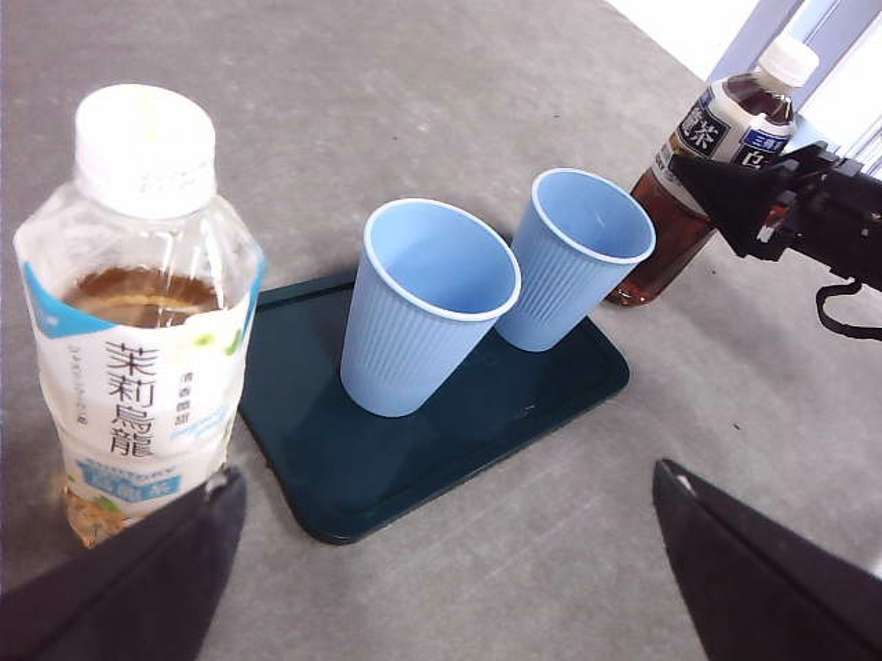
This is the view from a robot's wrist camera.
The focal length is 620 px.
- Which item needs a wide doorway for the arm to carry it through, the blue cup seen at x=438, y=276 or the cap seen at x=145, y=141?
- The blue cup
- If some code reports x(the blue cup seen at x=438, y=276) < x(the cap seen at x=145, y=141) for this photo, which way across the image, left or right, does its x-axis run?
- Left
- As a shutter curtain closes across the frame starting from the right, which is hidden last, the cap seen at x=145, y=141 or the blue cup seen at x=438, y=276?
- The cap
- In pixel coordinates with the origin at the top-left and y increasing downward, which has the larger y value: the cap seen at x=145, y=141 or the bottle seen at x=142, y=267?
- The bottle
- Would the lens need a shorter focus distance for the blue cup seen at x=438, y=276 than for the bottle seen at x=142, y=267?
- No
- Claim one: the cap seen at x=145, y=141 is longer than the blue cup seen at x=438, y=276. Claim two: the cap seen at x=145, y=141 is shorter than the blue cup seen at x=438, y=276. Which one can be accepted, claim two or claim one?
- Claim two
